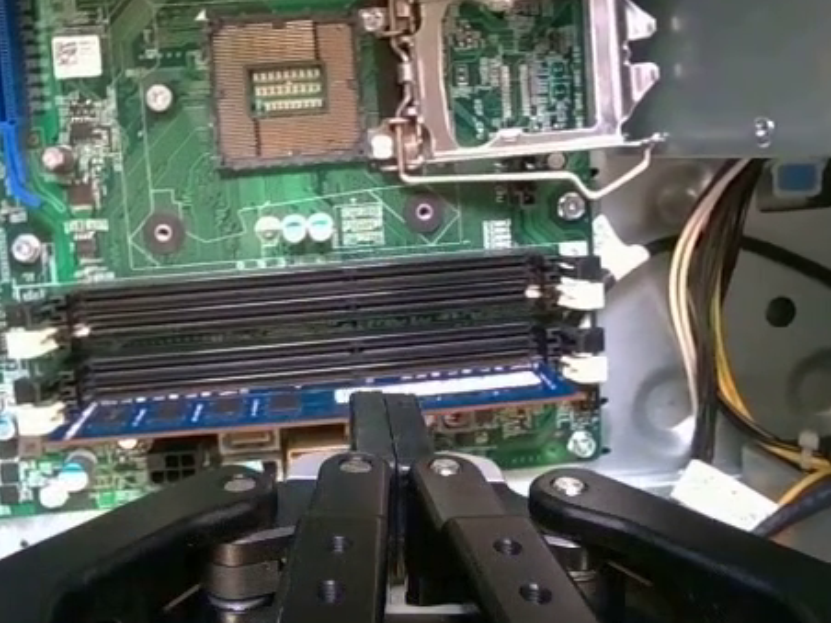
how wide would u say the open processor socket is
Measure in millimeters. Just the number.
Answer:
40
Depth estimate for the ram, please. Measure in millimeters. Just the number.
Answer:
192
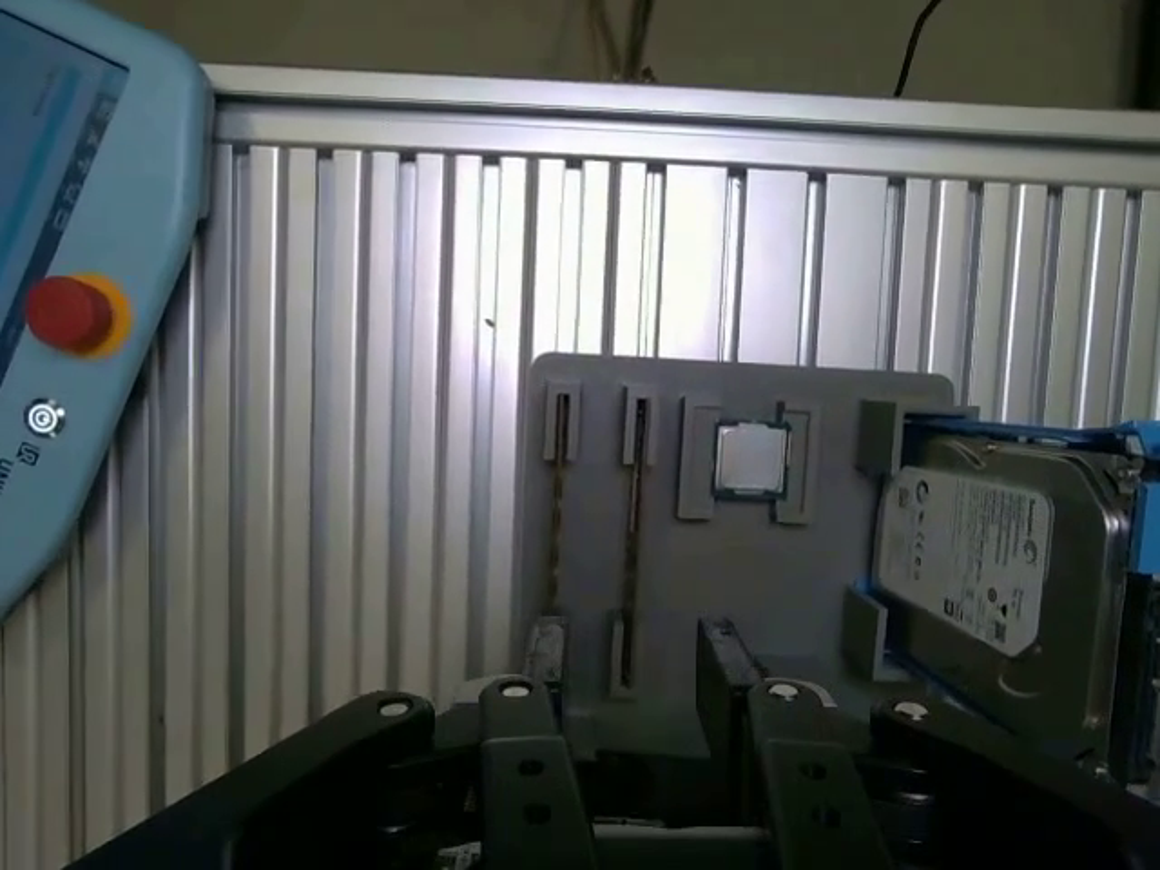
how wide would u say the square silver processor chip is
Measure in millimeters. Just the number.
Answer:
33
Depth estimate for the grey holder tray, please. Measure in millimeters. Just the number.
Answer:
353
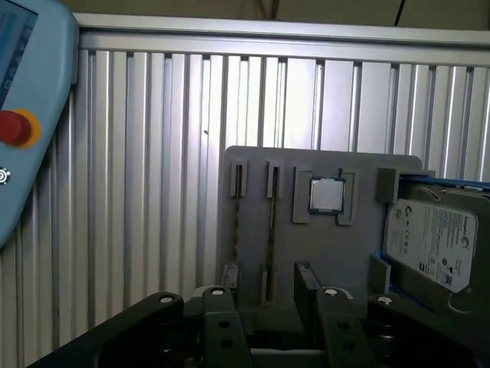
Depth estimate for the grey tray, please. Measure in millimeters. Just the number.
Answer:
321
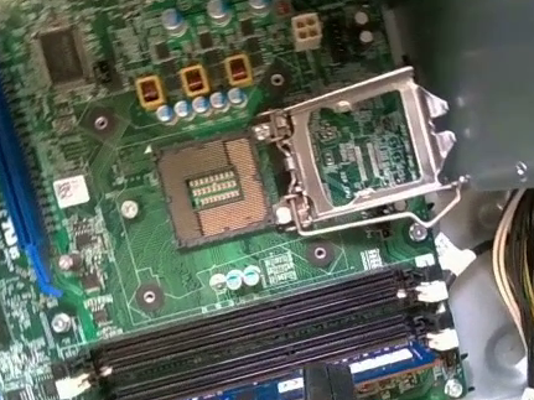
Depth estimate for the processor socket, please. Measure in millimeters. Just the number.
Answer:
205
